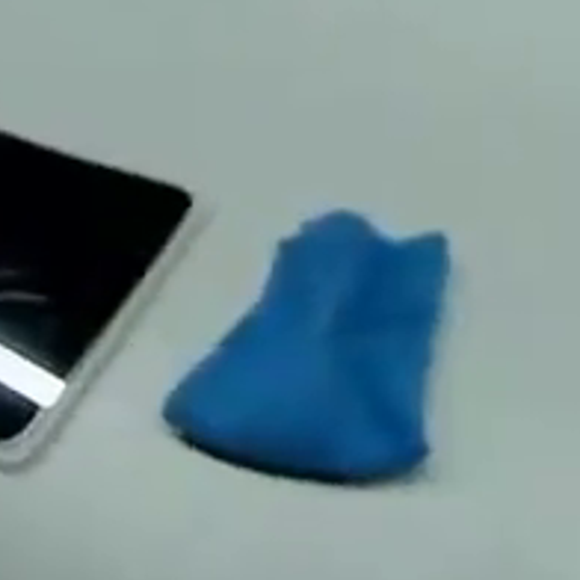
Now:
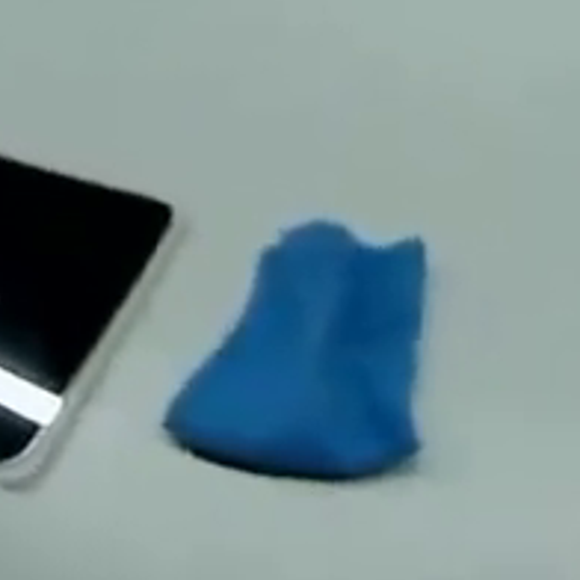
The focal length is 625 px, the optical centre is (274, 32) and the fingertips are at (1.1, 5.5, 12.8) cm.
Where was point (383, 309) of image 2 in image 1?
[396, 302]
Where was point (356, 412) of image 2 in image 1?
[363, 410]
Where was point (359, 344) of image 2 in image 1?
[368, 337]
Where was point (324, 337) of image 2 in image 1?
[333, 330]
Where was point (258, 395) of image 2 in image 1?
[265, 389]
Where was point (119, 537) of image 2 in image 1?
[110, 528]
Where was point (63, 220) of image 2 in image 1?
[84, 205]
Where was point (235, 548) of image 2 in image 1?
[224, 548]
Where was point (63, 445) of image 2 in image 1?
[65, 431]
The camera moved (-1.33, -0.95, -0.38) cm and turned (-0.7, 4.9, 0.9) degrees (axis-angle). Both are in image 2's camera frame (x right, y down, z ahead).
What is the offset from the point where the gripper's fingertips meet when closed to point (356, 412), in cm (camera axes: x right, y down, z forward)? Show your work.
Same point in image 1: (363, 410)
Lens distortion: large, but it has little effect on this depth
Corrected for the turn = (363, 410) rotated by (0.7, -4.9, -0.9) degrees = (314, 395)
Disparity in x = 314 − 356 = -42 px
Pixels from centre = 314 − 274 = 40 px
Depth = (focal length × move right − pixels from centre × move ahead) ÷ disparity = (625 × (-1.33) − 40 × (-0.38)) ÷ (-42) = (-831.25 − (-15.2)) ÷ (-42) = -816.05 ÷ (-42) = 19.4 cm
Right of the camera ≈ 3.0 cm
Down from the camera ≈ 13.7 cm
Offset = (right, down, depth) − fingertips = (3.0, 13.7, 19.4) − (1.1, 5.5, 12.8) = (1.9, 8.2, 6.6) cm
Between the fingers? no
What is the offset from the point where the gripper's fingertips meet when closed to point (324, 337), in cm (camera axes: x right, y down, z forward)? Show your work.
Same point in image 1: (333, 330)
Lens distortion: large, but it has little effect on this depth
Corrected for the turn = (333, 330) rotated by (0.7, -4.9, -0.9) degrees = (284, 319)
Disparity in x = 284 − 324 = -40 px
Pixels from centre = 284 − 274 = 10 px
Depth = (focal length × move right − pixels from centre × move ahead) ÷ disparity = (625 × (-1.33) − 10 × (-0.38)) ÷ (-40) = (-831.25 − (-3.8)) ÷ (-40) = -827.45 ÷ (-40) = 20.7 cm
Right of the camera ≈ 1.8 cm
Down from the camera ≈ 11.1 cm
Offset = (right, down, depth) − fingertips = (1.8, 11.1, 20.7) − (1.1, 5.5, 12.8) = (0.7, 5.6, 7.9) cm
Between the fingers? no
